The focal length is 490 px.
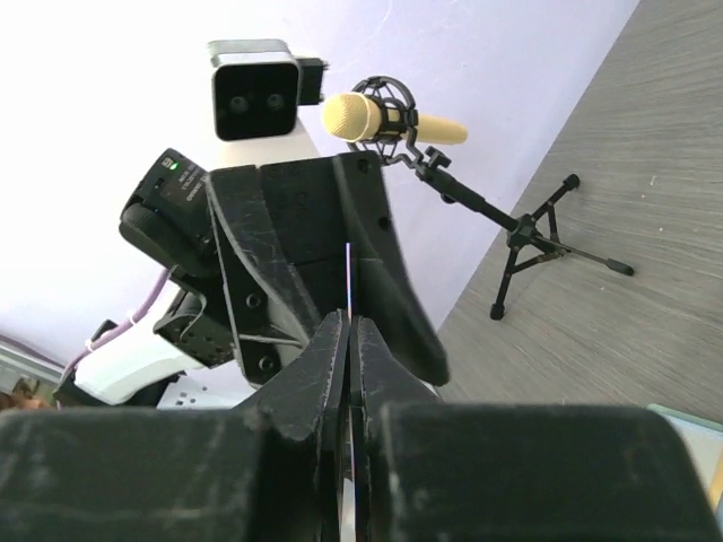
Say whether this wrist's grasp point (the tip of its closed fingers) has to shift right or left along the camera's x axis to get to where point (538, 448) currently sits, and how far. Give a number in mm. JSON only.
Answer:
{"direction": "right", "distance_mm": 16}

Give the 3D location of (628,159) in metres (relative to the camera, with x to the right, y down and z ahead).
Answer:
(0.291, -0.121, 0.532)

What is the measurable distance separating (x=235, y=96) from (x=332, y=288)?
0.101 meters

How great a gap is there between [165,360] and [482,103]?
22.99 inches

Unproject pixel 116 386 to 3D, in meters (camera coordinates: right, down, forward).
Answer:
(-0.235, 0.111, 0.464)

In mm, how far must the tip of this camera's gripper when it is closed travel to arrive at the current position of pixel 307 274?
80

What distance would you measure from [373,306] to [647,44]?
612 mm

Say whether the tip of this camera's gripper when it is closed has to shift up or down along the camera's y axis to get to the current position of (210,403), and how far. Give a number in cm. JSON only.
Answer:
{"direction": "down", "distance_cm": 12.6}

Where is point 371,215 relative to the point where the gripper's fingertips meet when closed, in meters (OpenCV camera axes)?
(0.009, -0.043, 0.079)

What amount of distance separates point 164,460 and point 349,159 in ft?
0.712

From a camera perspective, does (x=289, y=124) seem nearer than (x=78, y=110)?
Yes

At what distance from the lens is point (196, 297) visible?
1.148 feet

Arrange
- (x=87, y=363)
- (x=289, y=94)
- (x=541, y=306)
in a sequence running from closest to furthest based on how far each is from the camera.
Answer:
(x=289, y=94) < (x=87, y=363) < (x=541, y=306)

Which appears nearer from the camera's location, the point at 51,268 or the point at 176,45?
the point at 176,45

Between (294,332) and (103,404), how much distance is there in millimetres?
386

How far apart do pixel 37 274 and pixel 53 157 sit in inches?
7.04

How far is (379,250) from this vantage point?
217 millimetres

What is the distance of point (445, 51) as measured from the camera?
0.715 metres

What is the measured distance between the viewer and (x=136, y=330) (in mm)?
418

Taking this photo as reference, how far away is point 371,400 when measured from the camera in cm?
8.3

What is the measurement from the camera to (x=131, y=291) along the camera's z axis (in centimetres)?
74.7

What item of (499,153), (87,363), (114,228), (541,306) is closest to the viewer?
(87,363)

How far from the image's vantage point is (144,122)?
2.247ft

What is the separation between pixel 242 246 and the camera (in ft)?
0.668

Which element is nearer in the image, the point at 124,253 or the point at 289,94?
the point at 289,94

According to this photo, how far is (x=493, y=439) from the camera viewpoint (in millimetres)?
33

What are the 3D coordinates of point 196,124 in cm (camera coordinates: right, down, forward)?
(-23.7, -20.9, 69.4)
